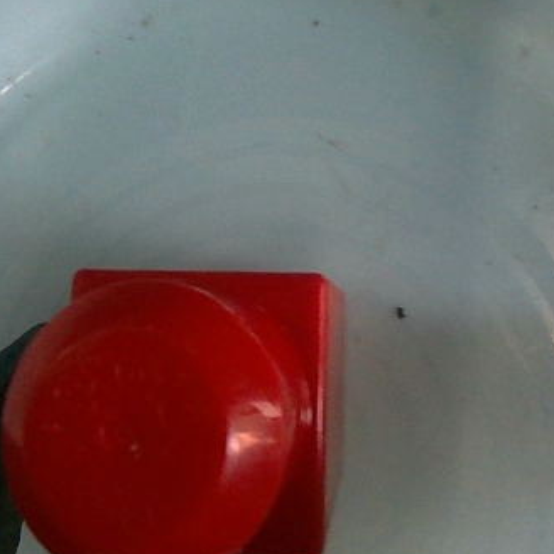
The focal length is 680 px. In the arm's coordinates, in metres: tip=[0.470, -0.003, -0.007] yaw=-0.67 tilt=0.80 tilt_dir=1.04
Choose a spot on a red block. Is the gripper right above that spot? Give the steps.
Red block: at (191, 412)
Spot straight below the gripper: (337, 351)
Error right in the image ≈ -0.011 m
Error up in the image ≈ -0.007 m
Image right, in the arm's axes = (cos(yaw), sin(yaw)) = (cos(-0.67), sin(-0.67)) = (0.784, -0.621)
Image up, in the arm's axes = (-sin(yaw), cos(yaw)) = (0.621, 0.784)
Move = error right × image right + error up × image up = -0.011 × (0.784, -0.621) + (-0.007) × (0.621, 0.784) = (-0.013, 0.001) m
Goal = tip + move = (0.470, -0.003) + (-0.013, 0.001) = (0.457, -0.002) m
Length of the move = √((-0.013)² + 0.001²) = 0.013 m
Lined up (within 0.02 m)? 0.013 < 0.02, so yes
